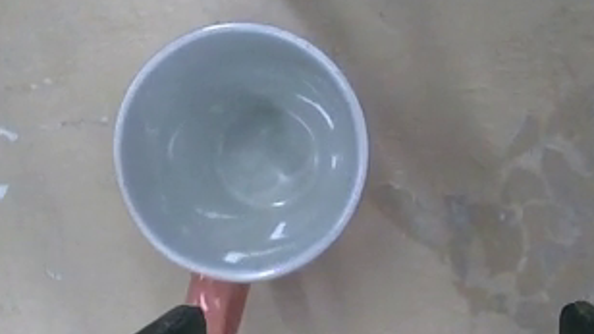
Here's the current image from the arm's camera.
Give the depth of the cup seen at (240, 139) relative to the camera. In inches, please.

Around 11.1in

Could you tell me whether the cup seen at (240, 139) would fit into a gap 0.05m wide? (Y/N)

N

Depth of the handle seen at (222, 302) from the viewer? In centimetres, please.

Around 22.2cm

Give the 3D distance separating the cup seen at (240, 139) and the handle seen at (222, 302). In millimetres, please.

Around 81mm

